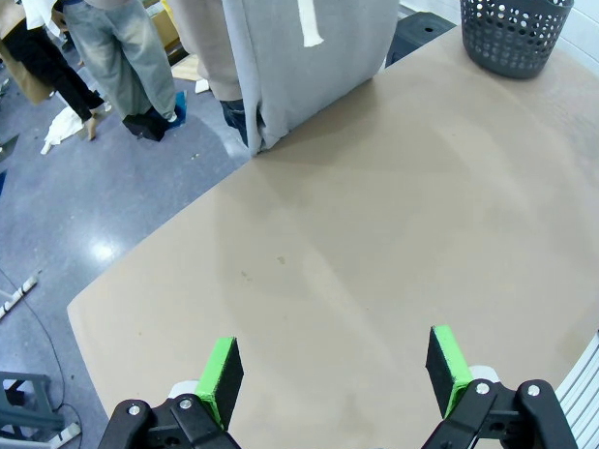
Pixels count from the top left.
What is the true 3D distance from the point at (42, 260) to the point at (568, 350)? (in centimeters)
roughly 232.7 centimetres
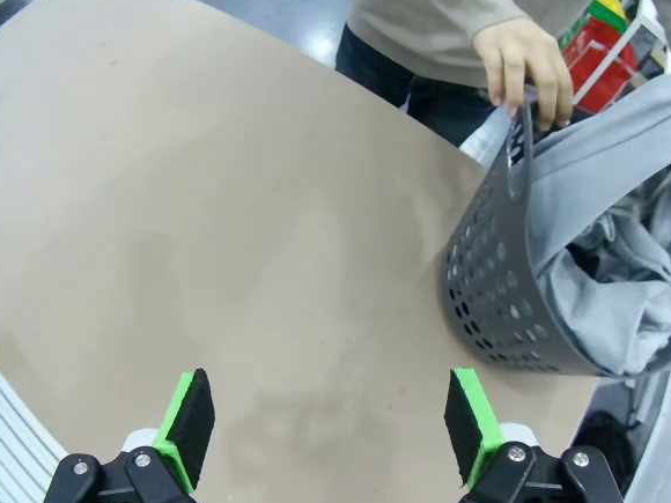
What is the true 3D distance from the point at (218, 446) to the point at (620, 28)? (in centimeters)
roughly 248.0 centimetres
